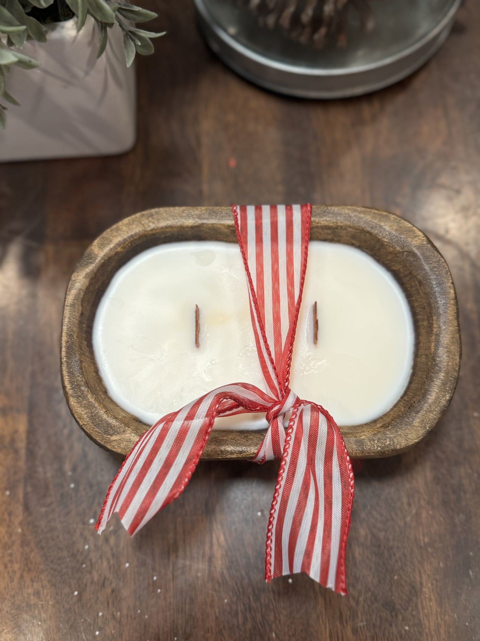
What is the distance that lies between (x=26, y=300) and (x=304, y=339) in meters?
0.25

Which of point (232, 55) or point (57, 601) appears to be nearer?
point (57, 601)

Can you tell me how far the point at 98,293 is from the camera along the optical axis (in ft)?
1.30

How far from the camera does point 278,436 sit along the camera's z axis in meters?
0.36

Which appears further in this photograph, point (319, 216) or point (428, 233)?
point (428, 233)

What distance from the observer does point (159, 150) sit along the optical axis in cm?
52

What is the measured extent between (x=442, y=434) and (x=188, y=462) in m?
0.22

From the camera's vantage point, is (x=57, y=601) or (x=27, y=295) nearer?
(x=57, y=601)

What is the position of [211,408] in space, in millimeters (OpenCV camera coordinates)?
(-18, 54, 341)

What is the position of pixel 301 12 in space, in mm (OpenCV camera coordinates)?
(53, -266, 480)

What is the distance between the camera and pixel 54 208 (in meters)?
0.51

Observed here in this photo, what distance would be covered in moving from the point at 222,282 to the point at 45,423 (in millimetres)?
187

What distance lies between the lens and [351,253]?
0.41m

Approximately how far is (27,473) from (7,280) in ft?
0.55

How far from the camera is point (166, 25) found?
0.55 m

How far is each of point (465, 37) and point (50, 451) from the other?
0.55 meters

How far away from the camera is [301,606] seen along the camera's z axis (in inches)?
15.9

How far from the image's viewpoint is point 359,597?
16.0 inches

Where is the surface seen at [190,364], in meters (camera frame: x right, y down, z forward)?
(-0.03, 0.03, 0.39)

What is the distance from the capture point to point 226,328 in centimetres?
40

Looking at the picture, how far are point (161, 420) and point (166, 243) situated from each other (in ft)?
0.43
